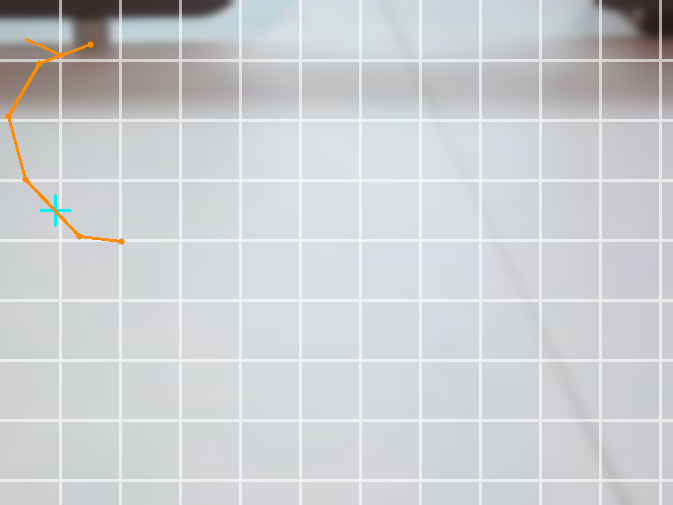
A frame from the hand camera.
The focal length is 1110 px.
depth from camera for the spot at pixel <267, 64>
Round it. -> 27 inches
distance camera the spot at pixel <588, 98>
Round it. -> 26 inches
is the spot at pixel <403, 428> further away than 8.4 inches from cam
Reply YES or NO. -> YES
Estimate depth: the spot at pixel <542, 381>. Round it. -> 16 inches
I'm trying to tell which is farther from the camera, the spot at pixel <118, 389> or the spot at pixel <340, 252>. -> the spot at pixel <340, 252>
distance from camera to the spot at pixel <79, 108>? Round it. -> 24 inches
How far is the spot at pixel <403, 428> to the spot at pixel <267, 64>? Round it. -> 14 inches
